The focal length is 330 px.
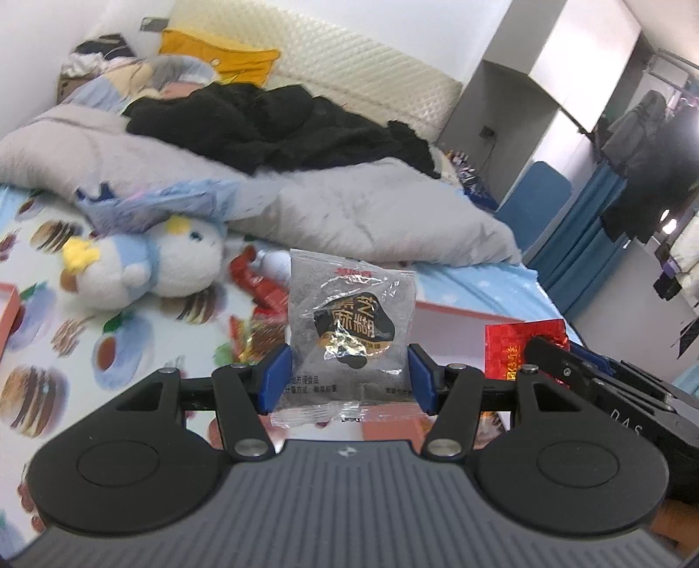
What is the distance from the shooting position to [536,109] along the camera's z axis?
168.0 centimetres

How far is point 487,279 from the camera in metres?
0.901

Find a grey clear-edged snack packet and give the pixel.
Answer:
(349, 323)

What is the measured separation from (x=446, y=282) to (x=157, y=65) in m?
1.344

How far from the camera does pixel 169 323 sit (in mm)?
413

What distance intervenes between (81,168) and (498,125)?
2.379m

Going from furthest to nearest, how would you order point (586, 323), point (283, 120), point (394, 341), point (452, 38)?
point (586, 323) > point (452, 38) > point (283, 120) > point (394, 341)

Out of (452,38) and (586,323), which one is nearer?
(452,38)

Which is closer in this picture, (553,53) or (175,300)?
(175,300)

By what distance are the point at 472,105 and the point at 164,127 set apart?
6.506 ft

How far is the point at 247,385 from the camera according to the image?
0.322 ft

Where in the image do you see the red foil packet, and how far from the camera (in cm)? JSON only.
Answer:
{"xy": [519, 349], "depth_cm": 20.0}

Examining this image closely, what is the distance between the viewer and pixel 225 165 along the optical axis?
2.116 feet

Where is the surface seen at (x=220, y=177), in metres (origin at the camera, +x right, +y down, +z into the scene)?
(-0.255, -0.192, 0.597)

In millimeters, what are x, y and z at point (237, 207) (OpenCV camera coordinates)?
(-171, -102, 478)

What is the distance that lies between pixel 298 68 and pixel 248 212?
4.816ft

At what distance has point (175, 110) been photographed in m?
0.615

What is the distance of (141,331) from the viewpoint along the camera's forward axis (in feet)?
1.250

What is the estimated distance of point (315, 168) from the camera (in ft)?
2.599
